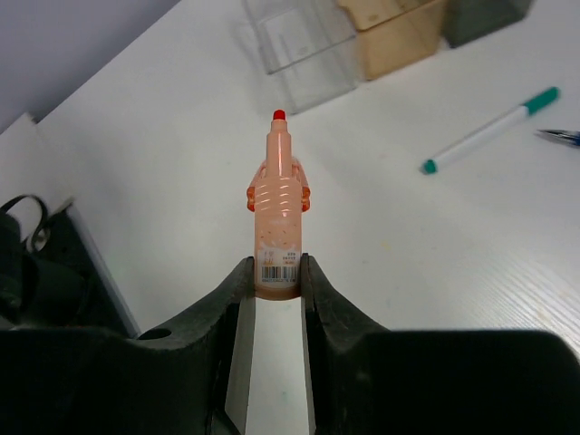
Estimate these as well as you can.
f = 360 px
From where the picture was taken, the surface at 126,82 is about 0.441 m away.
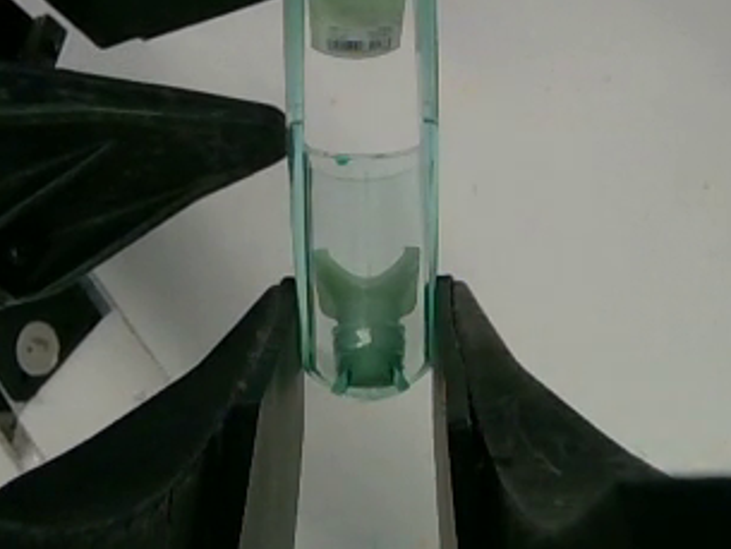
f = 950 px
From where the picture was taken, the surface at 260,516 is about 0.101 m away.
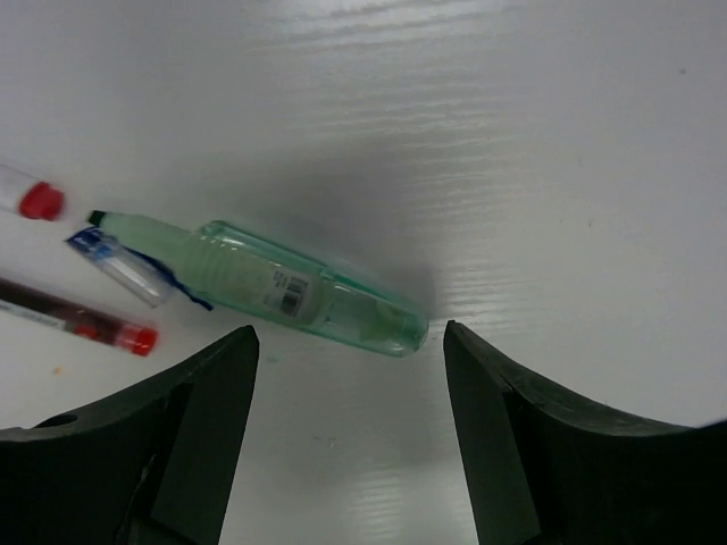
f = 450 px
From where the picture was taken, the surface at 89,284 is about 0.158 m away.
